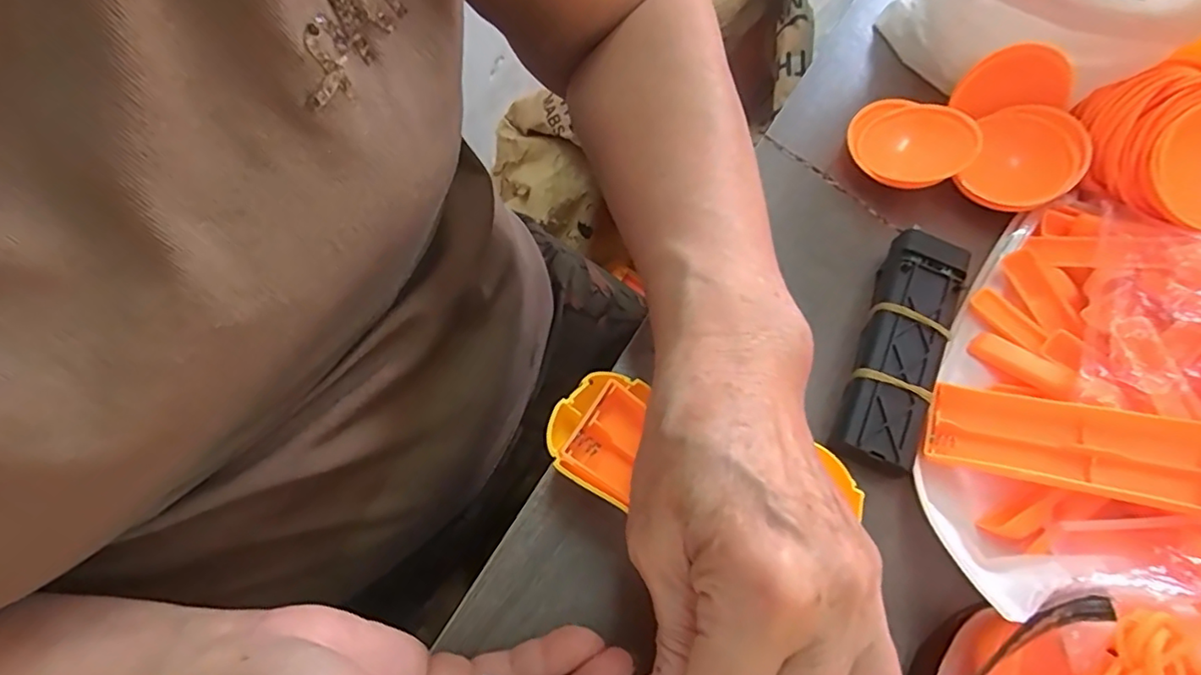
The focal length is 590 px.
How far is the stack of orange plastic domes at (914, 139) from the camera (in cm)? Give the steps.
Endpoints: (846, 136), (978, 155)
True span ≈ 6.9 cm
Apparent span = √((978 - 846)² + (155 - 136)²) = 133 px
Distance = focal length × true span / apparent span = 590 × 6.9 / 133 = 30.6 cm
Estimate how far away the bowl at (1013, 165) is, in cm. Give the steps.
Endpoints: (952, 177), (1083, 177)
True span ≈ 6.6 cm
Apparent span = 1083 - 952 = 131 px
Distance = focal length × true span / apparent span = 590 × 6.6 / 131 = 29.7 cm
